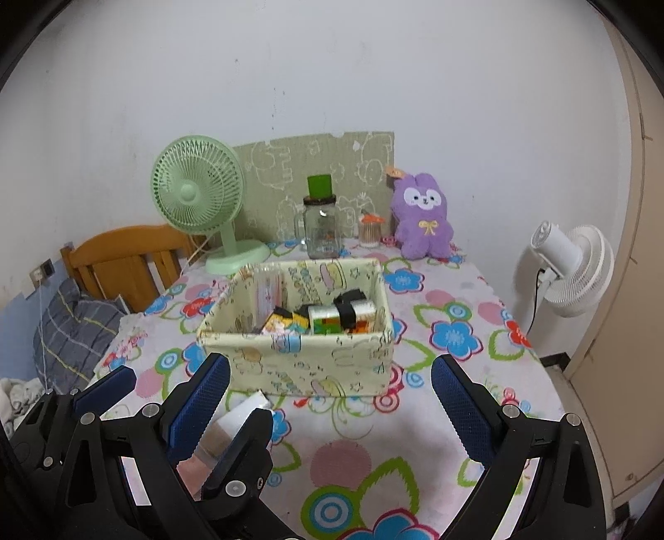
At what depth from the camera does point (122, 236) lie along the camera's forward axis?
0.677 m

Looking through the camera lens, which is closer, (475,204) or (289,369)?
(289,369)

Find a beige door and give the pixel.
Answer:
[635, 290]

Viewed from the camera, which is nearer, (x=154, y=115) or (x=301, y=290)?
(x=301, y=290)

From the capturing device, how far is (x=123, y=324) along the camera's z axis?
1.919 feet

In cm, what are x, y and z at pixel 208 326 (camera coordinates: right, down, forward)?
(-12.8, 4.4, 24.6)

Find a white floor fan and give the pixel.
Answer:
(572,266)

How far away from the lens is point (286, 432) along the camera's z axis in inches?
9.10

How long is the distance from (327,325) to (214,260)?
1.427ft

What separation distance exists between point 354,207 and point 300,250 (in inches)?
7.03

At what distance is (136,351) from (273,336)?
0.315 metres

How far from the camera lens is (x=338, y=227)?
54.4cm

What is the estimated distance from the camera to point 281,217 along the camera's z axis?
0.667 m

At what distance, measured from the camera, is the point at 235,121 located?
0.530 m

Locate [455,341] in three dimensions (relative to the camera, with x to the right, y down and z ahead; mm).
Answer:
(173, 78, 317)

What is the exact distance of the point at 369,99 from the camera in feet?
1.614

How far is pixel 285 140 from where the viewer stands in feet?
1.837

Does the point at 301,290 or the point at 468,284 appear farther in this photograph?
the point at 468,284

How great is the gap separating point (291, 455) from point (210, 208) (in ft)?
1.425
